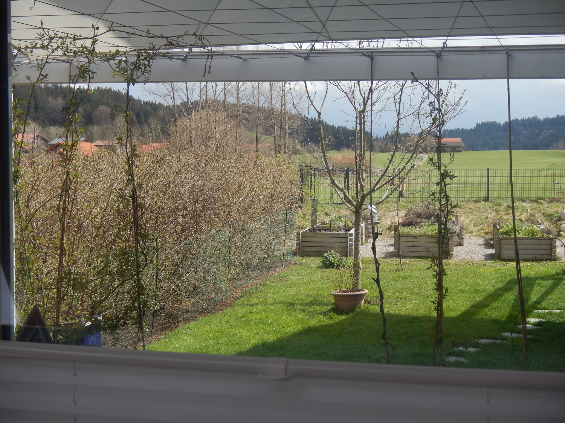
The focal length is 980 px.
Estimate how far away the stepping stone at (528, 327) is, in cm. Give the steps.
Endpoints: (517, 326), (540, 327)
Actual span ~ 27.3 cm
Apparent span = sqrt((540 - 517)**2 + (327 - 326)**2) = 23 px
Depth = focal length * actual span / apparent span = 980 * 27.3 / 23 = 1163.2 cm
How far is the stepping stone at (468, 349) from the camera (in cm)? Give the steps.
Endpoints: (454, 348), (479, 350)
Actual span ~ 27.7 cm
Apparent span = sqrt((479 - 454)**2 + (350 - 348)**2) = 25 px
Depth = focal length * actual span / apparent span = 980 * 27.7 / 25 = 1085.8 cm
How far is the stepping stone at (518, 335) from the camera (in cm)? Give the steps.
Endpoints: (501, 333), (531, 337)
Actual span ~ 34.8 cm
Apparent span = sqrt((531 - 501)**2 + (337 - 333)**2) = 30 px
Depth = focal length * actual span / apparent span = 980 * 34.8 / 30 = 1136.8 cm
